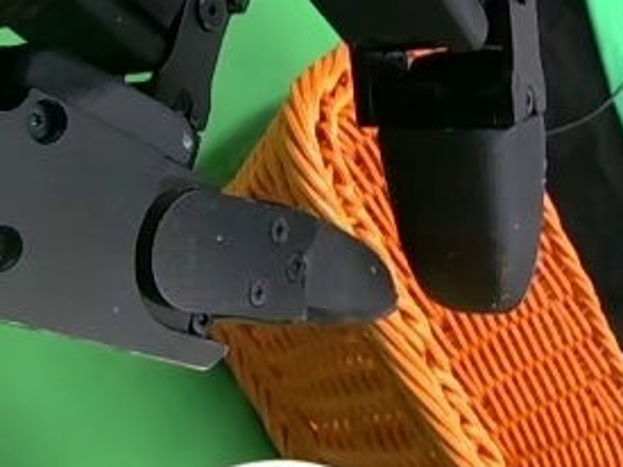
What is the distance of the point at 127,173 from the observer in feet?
0.39

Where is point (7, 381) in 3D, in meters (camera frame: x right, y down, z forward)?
(-0.078, 0.038, 0.245)

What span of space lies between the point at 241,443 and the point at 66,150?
21.7 centimetres

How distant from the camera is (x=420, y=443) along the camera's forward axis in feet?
0.89

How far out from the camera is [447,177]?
0.15m

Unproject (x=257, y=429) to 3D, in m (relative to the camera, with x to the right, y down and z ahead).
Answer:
(-0.018, 0.067, 0.321)

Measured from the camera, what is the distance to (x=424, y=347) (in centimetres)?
25.3

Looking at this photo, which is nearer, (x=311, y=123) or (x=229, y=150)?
(x=311, y=123)

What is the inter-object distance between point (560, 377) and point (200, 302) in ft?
1.13

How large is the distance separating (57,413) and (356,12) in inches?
6.63

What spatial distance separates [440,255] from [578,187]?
0.74 meters

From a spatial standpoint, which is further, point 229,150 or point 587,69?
point 587,69

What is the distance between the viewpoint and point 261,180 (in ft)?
0.88

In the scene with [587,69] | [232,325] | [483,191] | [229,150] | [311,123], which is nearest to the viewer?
[483,191]

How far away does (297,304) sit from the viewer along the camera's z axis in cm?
13.7

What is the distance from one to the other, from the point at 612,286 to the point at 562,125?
0.17 m

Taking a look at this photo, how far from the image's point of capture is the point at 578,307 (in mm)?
421

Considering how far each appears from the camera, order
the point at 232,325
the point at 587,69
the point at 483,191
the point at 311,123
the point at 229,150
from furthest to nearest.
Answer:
the point at 587,69, the point at 229,150, the point at 232,325, the point at 311,123, the point at 483,191

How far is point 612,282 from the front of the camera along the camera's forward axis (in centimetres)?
87.8

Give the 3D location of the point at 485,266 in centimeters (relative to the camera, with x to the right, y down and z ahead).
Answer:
(3.0, 0.5, 15.0)

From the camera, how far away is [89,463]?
26.0 centimetres

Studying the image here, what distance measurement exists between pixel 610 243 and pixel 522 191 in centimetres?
76.4
